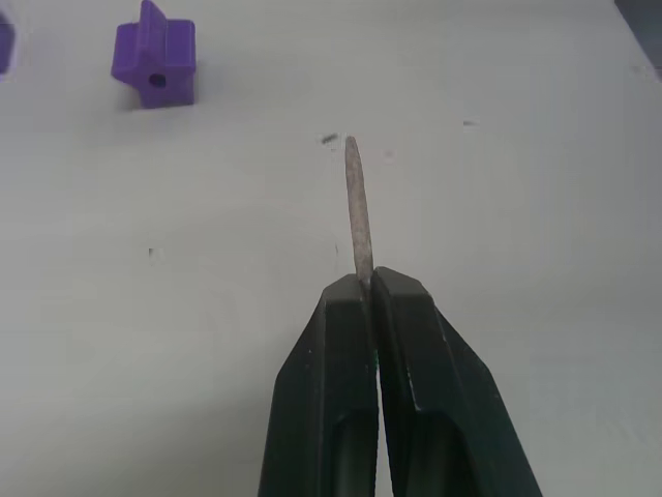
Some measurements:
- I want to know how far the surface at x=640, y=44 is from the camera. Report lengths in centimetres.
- ~20.8 centimeters
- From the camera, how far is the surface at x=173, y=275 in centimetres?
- ~14.4 centimeters
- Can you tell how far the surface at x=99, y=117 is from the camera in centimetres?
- ~17.6 centimeters
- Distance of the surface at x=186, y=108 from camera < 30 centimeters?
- yes
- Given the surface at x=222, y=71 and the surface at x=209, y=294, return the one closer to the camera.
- the surface at x=209, y=294
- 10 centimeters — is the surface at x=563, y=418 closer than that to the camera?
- no
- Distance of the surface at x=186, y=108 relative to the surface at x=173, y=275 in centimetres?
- ~8.0 centimeters
